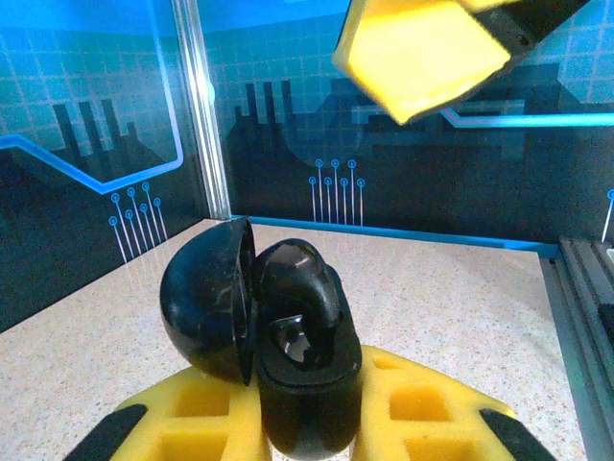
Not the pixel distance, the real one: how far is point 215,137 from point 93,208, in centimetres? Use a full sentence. Going straight from point 215,137 to point 93,208 covers 33 cm.
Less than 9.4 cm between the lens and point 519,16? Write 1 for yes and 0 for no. 0
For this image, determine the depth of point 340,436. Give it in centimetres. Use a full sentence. Point 340,436 lies at roughly 7 cm from the camera.
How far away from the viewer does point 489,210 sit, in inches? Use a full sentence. Along the camera's viewing axis, point 489,210 is 27 in out.
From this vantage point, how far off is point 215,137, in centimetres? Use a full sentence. The z-distance from the camera to point 215,137 is 87 cm.
